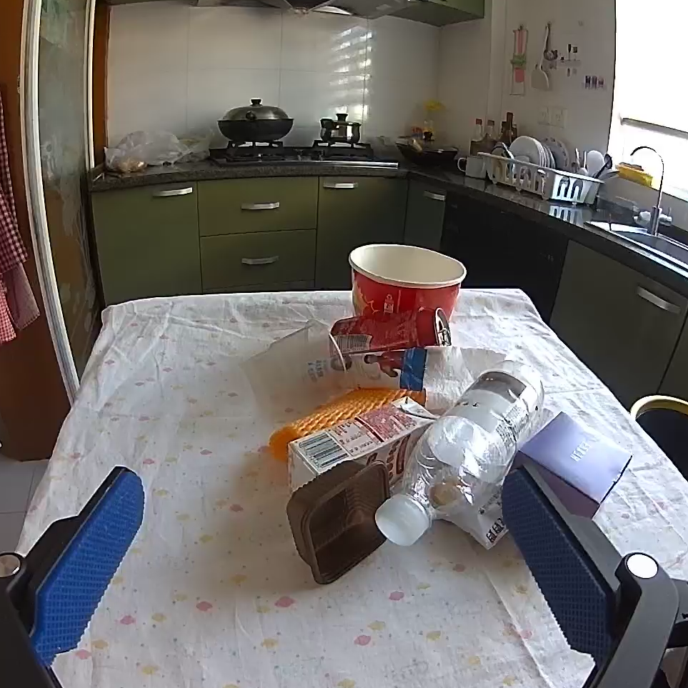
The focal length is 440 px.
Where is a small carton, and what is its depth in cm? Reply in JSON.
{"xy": [385, 434], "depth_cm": 30.6}
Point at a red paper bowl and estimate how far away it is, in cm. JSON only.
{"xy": [421, 286], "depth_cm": 42.0}
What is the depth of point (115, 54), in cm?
151.0
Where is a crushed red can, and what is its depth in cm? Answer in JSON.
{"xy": [421, 328], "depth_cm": 38.3}
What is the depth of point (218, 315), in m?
0.545
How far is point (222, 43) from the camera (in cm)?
163.8
